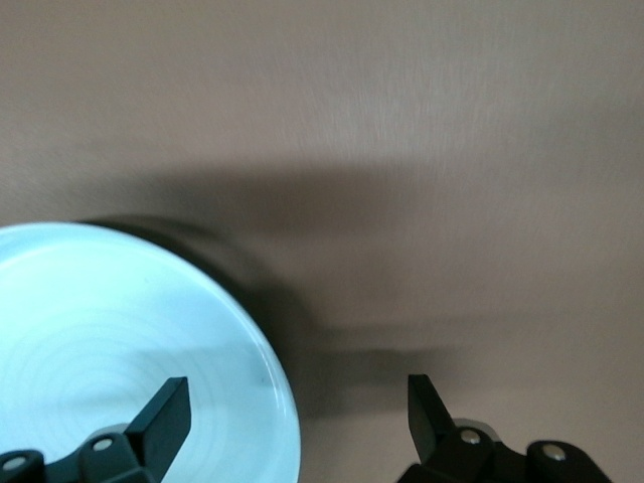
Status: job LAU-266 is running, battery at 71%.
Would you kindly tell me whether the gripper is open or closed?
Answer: It is open.
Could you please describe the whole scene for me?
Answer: A round, pale blue, shiny object that looks like a plate or shallow dish sits at the lower left, partly cut off by the edge of the photo. Two black gripper fingers with metal screws reach in from the bottom. The surface behind them is plain and greyish-brown, with soft dark shadows across it.
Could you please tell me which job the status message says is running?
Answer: The job that is running is LAU-266.
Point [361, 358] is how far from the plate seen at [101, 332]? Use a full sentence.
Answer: From the plate seen at [101, 332] to point [361, 358] it is 0.12 meters.
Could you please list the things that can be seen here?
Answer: There is a round pale blue dish-like object, two black gripper fingers with screws, and a plain greyish-brown surface.
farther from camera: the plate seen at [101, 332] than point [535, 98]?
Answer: Yes
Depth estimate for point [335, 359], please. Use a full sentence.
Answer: The distance from the camera to point [335, 359] comes out to 0.18 meters.
